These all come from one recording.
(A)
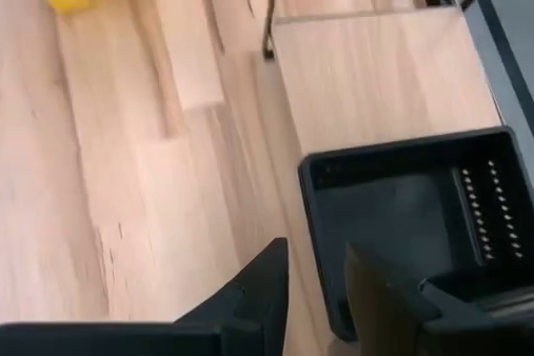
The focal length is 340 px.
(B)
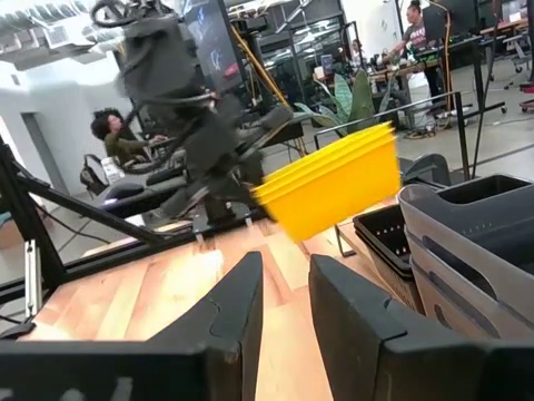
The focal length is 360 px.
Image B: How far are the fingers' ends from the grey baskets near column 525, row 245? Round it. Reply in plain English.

Distance from the fingertips to the grey baskets near column 525, row 245: 22 cm.

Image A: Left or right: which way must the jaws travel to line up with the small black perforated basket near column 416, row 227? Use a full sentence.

Horizontally, the small black perforated basket near column 416, row 227 is offset from the gripper to the right.

